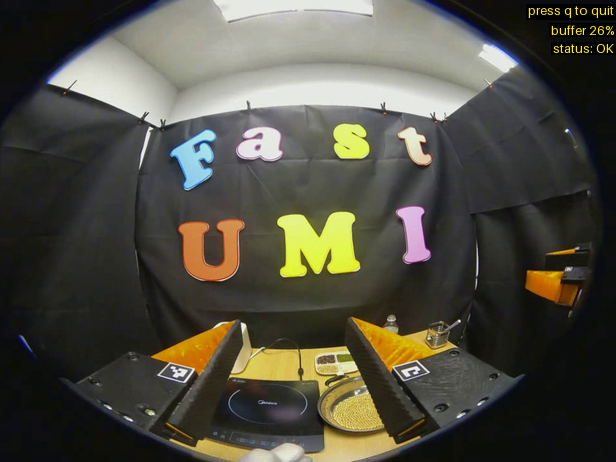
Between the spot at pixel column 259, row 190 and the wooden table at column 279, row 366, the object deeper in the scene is the spot at pixel column 259, row 190.
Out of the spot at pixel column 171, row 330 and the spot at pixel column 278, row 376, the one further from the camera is the spot at pixel column 171, row 330.
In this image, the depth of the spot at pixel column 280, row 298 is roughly 804 mm.
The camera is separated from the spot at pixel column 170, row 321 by 738 mm.
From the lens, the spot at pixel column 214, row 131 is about 881 mm away.
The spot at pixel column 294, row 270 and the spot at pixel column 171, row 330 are 723 mm apart.
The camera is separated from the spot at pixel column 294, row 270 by 826 mm.
